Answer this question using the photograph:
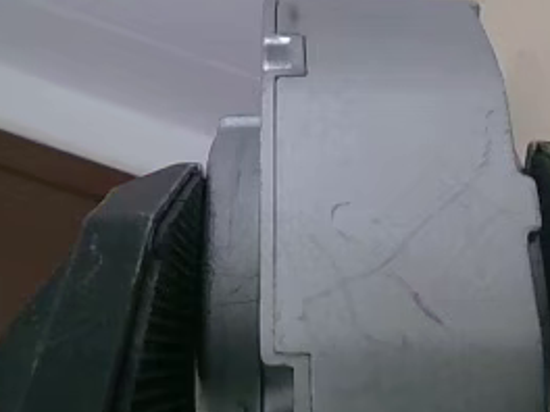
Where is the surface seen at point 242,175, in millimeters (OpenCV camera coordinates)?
(-4, -4, 95)

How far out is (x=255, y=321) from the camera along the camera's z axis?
87 mm

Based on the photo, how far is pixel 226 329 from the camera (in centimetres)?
8.7

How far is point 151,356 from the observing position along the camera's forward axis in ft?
0.23

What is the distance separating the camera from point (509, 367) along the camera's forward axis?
0.08 meters

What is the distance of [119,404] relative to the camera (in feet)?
0.21

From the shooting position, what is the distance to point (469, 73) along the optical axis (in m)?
0.10

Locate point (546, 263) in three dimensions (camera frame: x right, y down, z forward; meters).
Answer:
(0.031, 0.006, 0.093)

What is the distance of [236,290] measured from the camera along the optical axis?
88mm

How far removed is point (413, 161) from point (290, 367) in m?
0.03

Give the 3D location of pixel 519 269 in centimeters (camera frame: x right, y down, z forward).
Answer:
(2.4, 0.6, 8.1)

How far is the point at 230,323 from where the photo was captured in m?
0.09

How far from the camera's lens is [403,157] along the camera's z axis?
0.09 m

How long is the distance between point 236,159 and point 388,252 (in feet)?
0.08
